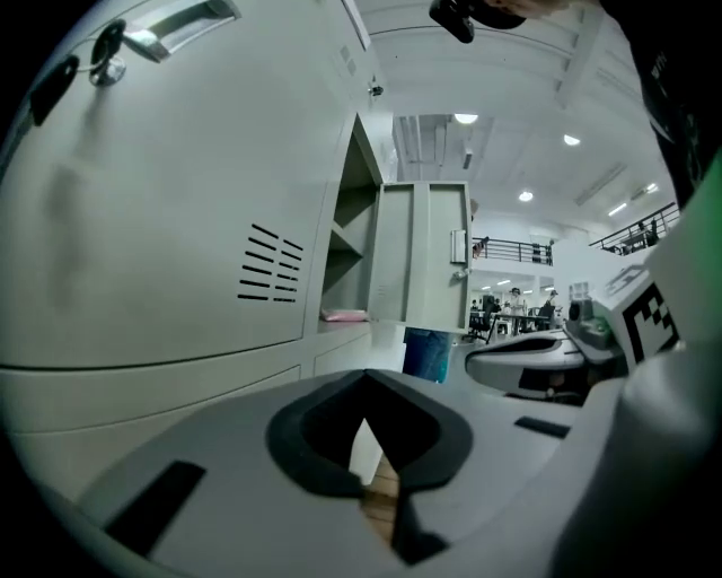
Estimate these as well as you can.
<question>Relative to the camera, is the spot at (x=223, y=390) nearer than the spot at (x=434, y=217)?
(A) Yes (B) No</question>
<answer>(A) Yes</answer>
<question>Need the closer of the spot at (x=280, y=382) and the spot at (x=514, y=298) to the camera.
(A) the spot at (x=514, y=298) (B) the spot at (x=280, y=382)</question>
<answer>(B) the spot at (x=280, y=382)</answer>
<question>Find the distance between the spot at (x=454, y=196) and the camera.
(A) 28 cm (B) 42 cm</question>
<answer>(B) 42 cm</answer>
